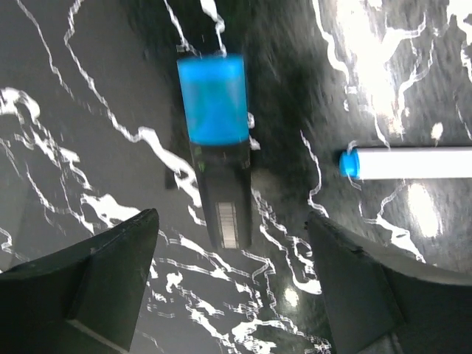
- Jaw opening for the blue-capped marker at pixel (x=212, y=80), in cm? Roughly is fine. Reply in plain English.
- About 3 centimetres, judging by the image.
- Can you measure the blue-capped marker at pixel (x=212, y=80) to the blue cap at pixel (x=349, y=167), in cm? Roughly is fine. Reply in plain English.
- They're about 7 centimetres apart.
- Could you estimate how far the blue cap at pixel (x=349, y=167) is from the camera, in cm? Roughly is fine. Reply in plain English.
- Maybe 13 centimetres.
